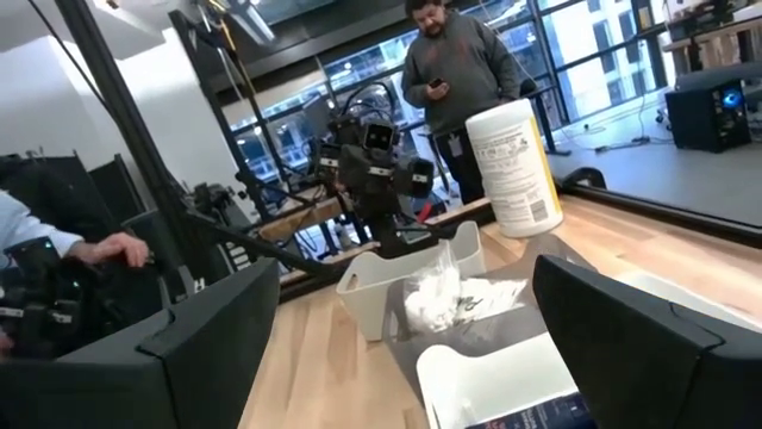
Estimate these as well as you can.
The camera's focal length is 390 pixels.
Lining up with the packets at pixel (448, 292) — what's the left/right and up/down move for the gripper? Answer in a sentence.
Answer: Go 2.4 in right and 6.7 in down.
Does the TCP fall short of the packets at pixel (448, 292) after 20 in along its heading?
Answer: no
